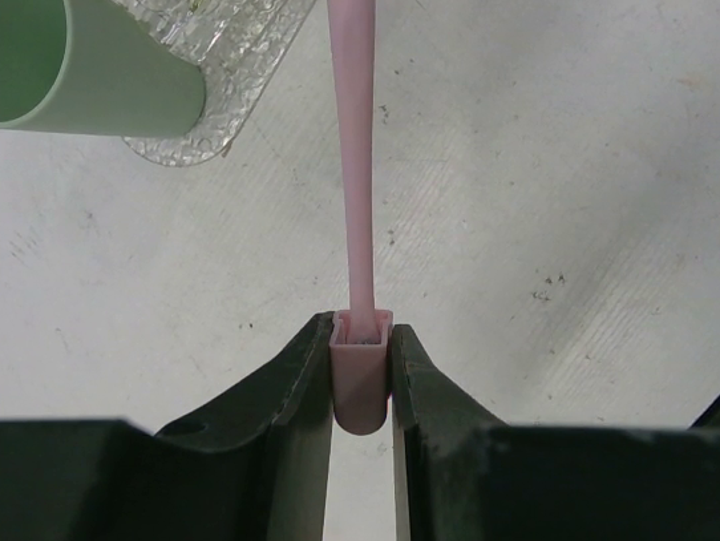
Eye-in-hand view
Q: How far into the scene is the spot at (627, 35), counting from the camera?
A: 292 millimeters
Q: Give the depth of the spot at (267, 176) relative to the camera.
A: 359 millimeters
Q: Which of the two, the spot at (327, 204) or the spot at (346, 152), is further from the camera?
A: the spot at (327, 204)
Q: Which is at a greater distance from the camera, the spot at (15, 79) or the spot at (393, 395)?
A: the spot at (15, 79)
